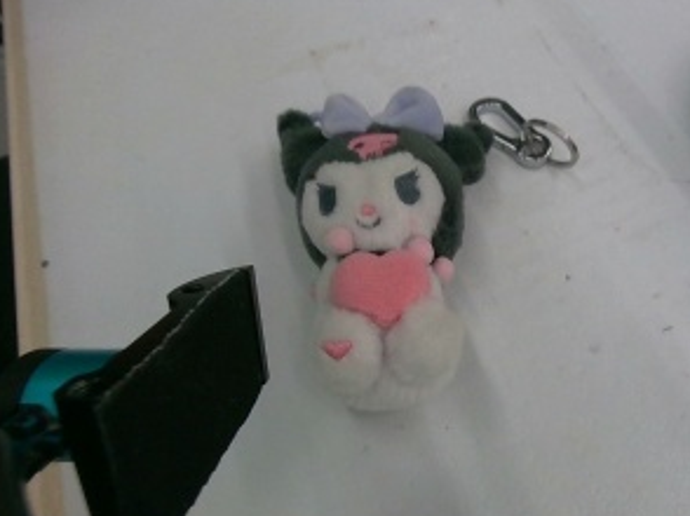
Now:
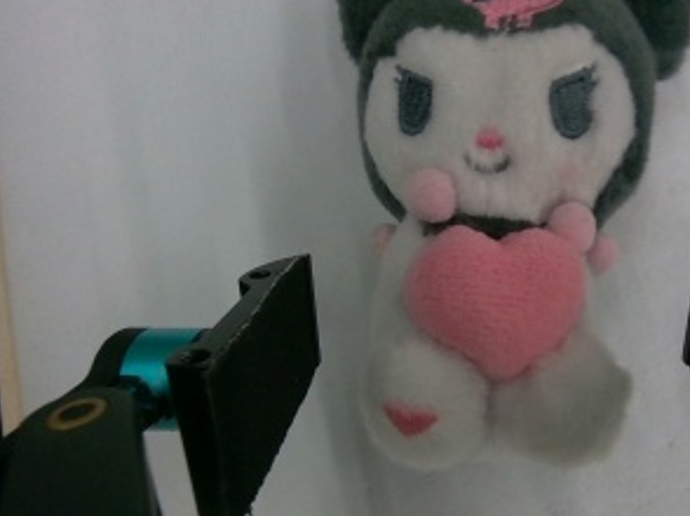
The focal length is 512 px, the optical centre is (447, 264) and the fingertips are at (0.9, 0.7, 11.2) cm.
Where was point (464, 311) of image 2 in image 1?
[360, 286]
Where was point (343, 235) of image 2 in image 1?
[291, 304]
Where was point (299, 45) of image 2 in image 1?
[256, 194]
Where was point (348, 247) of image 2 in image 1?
[294, 310]
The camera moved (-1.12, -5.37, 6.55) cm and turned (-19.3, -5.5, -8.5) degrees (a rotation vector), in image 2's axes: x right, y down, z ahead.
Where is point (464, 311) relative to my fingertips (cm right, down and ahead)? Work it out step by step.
Same point in image 1: (360, 286)
Lens distortion: small
Corrected for the turn = (360, 286) rotated by (19.3, 5.5, 8.5) degrees = (418, 100)
Shift in y = 100 - 311 = -211 px
Pixels from centre = 100 - 264 = -164 px
Depth = (focal length * move down - pixels from centre * move ahead) / shift = (512 * (-5.37) - (-164) * 6.55) / (-211) = (-2749.44 - (-1074.2)) / (-211) = -1675.24 / (-211) = 7.9 cm
Right of the camera = (x - centre x) * depth / focal length = (464 - 447) * 7.9 / 512 = 0.3 cm
Down from the camera = (y - centre y) * depth / focal length = (311 - 264) * 7.9 / 512 = 0.7 cm
Offset = (right, down, depth) - fingertips = (0.3, 0.7, 7.9) - (0.9, 0.7, 11.2) = (-0.6, 0.0, -3.3) cm
Between the fingers? maybe
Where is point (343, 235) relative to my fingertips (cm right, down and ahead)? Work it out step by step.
Same point in image 1: (291, 304)
Lens distortion: small
Corrected for the turn = (291, 304) rotated by (19.3, 5.5, 8.5) degrees = (348, 109)
Shift in y = 109 - 235 = -126 px
Pixels from centre = 109 - 264 = -155 px
Depth = (focal length * move down - pixels from centre * move ahead) / shift = (512 * (-5.37) - (-155) * 6.55) / (-126) = (-2749.44 - (-1015.25)) / (-126) = -1734.19 / (-126) = 13.8 cm
Right of the camera = (x - centre x) * depth / focal length = (343 - 447) * 13.8 / 512 = -2.8 cm
Down from the camera = (y - centre y) * depth / focal length = (235 - 264) * 13.8 / 512 = -0.8 cm
Offset = (right, down, depth) - fingertips = (-2.8, -0.8, 13.8) - (0.9, 0.7, 11.2) = (-3.7, -1.5, 2.6) cm
Between the fingers? no
